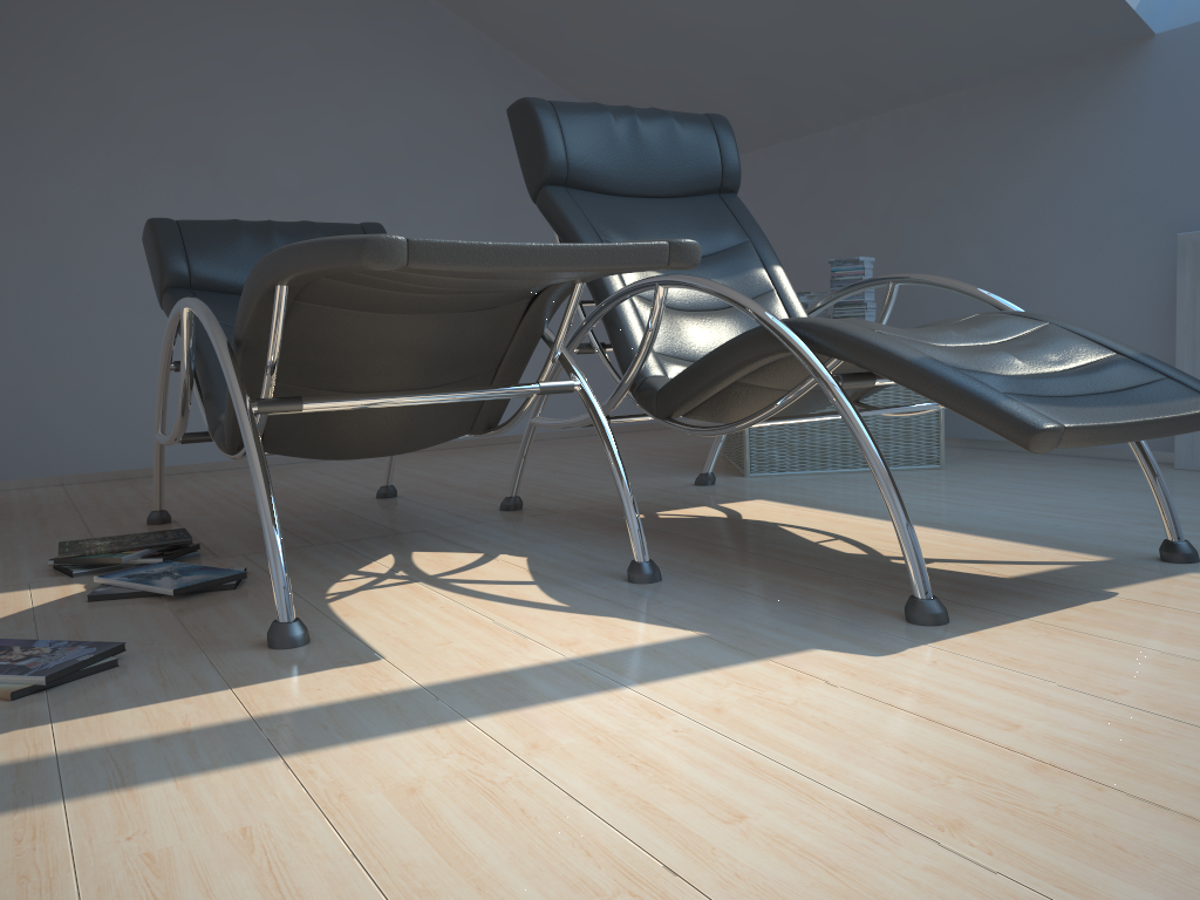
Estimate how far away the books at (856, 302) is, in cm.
401.6
